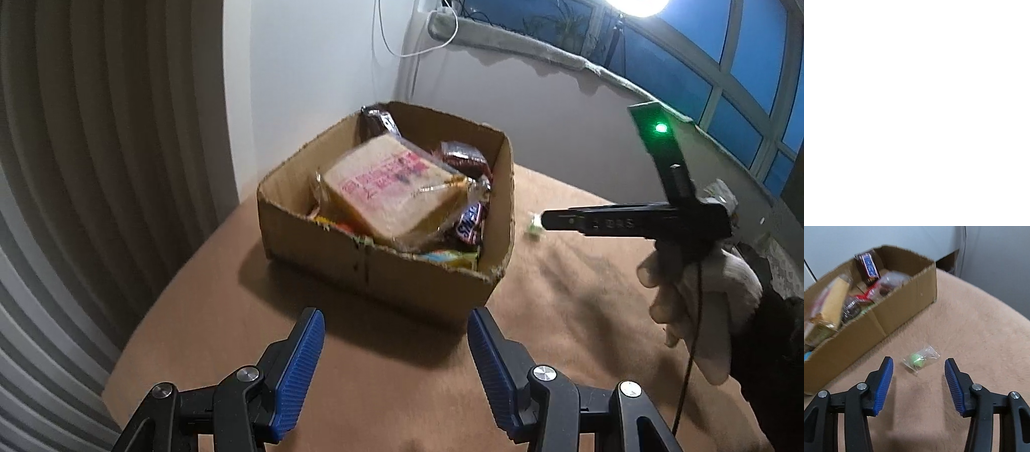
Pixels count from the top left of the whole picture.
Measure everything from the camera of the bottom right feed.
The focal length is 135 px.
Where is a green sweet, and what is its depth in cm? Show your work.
Position in the image: (921, 360)
Edge pixels: (907, 367), (934, 350)
Size in the image = sqrt((934 - 907)^2 + (367 - 350)^2) = 32 px
Real size ≈ 3.8 cm
Depth = focal length * real size / size in the image = 135 * 3.8 / 32 = 16.0 cm
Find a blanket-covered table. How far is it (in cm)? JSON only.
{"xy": [993, 341], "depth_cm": 15.4}
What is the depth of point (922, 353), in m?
0.161
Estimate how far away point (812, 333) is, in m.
0.140
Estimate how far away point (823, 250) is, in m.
0.222
